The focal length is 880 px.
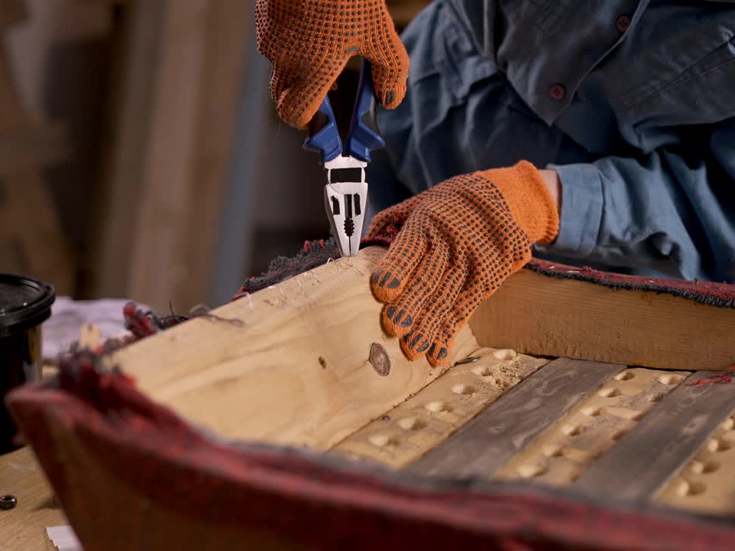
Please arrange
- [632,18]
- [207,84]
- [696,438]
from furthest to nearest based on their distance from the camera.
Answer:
[207,84] > [632,18] > [696,438]

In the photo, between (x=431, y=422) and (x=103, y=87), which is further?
(x=103, y=87)

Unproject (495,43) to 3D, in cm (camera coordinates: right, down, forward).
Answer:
(16, -29, 110)

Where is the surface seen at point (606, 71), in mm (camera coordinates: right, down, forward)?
(278, -237, 1025)

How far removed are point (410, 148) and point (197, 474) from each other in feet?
2.87

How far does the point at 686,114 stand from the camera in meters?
1.01

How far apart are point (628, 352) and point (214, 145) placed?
166 centimetres

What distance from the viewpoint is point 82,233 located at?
2.59 metres

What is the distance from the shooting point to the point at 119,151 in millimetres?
2408

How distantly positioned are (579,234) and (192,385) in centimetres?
54

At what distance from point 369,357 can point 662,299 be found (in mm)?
305

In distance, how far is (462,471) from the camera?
2.06ft

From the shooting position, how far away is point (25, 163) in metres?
2.39

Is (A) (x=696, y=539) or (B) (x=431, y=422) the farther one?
(B) (x=431, y=422)

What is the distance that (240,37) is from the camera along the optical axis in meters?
2.29

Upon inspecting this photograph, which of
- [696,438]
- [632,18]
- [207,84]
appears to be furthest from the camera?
[207,84]

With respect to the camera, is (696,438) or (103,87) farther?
(103,87)

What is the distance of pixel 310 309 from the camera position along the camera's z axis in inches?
27.8

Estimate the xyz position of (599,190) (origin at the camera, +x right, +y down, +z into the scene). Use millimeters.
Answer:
(260, -96, 988)

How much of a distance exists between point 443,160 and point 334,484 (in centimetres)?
85

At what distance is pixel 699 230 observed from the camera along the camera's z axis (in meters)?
1.07

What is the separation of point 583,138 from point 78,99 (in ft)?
6.03

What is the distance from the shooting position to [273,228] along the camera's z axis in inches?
105
